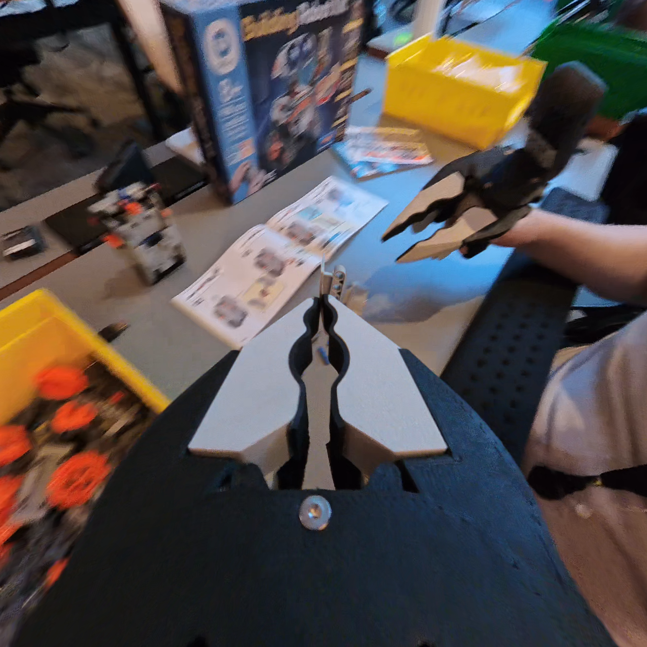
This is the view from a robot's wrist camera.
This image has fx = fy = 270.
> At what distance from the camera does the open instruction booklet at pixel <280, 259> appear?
Approx. 38.8 cm
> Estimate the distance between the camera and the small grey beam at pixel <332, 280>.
Approx. 15.8 cm
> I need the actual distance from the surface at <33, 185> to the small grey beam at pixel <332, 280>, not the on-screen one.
Approx. 227.5 cm
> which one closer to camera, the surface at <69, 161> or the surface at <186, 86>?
The surface at <186, 86>
